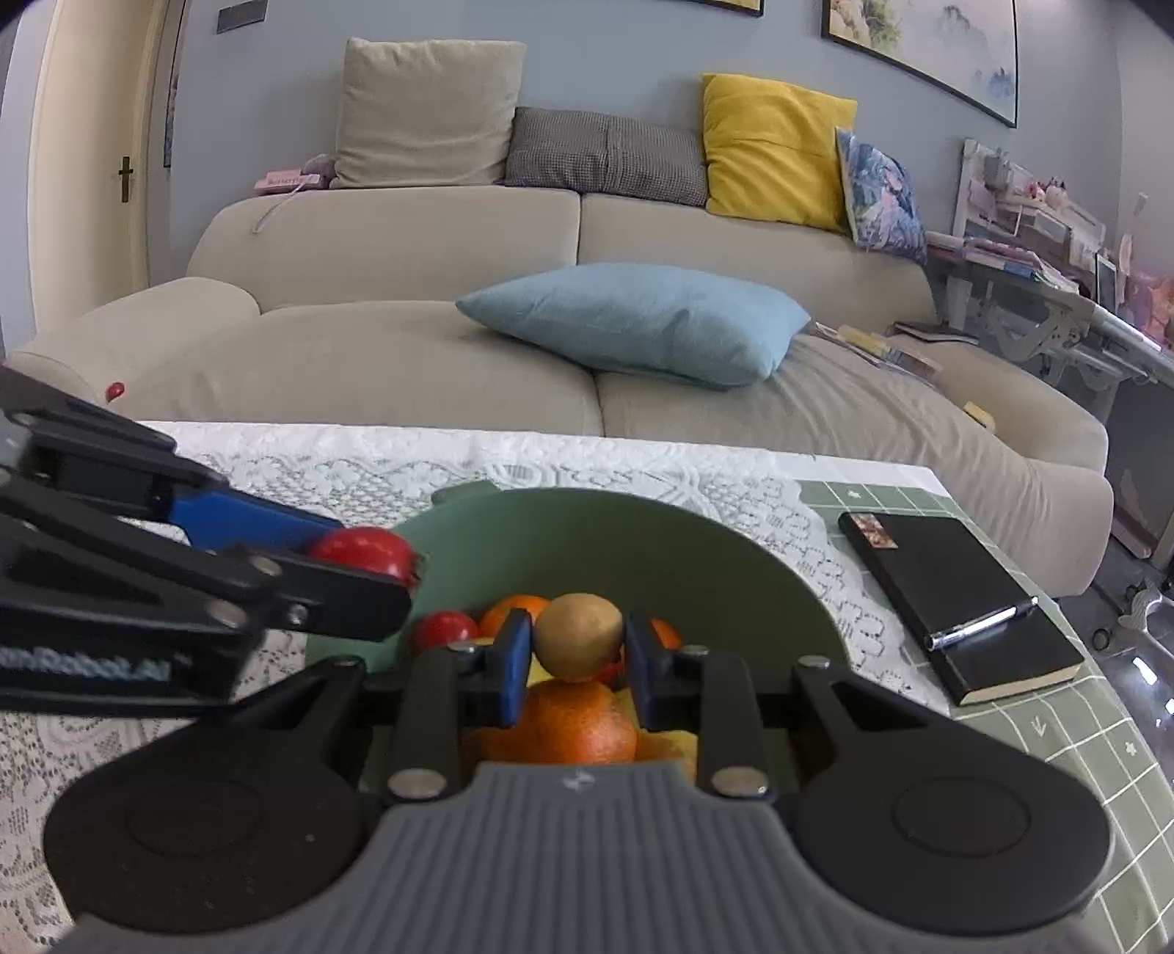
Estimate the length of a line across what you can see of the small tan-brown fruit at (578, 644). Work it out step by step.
Actual size: about 2.4 cm
Endpoints: (578, 593), (578, 682)
Size in the image = 682 - 593 = 89 px
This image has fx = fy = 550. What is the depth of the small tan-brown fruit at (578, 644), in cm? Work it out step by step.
Distance from the camera = focal length * actual size / size in the image = 550 * 2.4 / 89 = 14.8 cm
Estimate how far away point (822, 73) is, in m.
1.08
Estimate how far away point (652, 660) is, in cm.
11.1
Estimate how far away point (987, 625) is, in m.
0.29
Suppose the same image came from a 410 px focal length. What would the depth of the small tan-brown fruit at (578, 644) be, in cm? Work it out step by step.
Distance from the camera = focal length * actual size / size in the image = 410 * 2.4 / 89 = 11.1 cm
